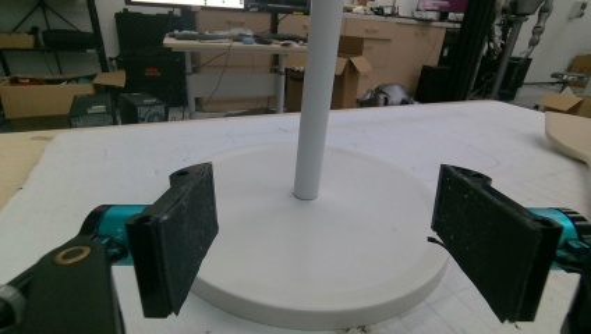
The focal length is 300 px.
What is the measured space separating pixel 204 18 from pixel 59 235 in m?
2.366

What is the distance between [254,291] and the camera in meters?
0.148

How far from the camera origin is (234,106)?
254.9 cm

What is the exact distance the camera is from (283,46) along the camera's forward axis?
1.542 metres

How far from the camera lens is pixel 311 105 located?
7.76 inches

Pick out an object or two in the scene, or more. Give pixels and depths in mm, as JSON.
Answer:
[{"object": "tall pole", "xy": [317, 98], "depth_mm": 195}]

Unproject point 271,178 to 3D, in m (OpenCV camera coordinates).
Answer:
(-0.019, 0.011, 0.252)

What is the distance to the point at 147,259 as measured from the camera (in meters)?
0.065

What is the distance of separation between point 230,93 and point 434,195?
1910mm

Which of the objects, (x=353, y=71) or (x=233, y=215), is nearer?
(x=233, y=215)

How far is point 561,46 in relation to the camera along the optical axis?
4.504m

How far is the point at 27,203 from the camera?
21.9cm

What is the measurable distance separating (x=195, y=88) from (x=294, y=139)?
1725mm

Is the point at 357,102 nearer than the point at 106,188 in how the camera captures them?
No

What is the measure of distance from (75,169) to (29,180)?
32mm

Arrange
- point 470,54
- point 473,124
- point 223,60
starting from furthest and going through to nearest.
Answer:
point 223,60, point 470,54, point 473,124

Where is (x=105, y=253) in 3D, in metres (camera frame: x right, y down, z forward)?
(-0.038, 0.018, 0.060)

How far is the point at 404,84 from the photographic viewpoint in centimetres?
333.1
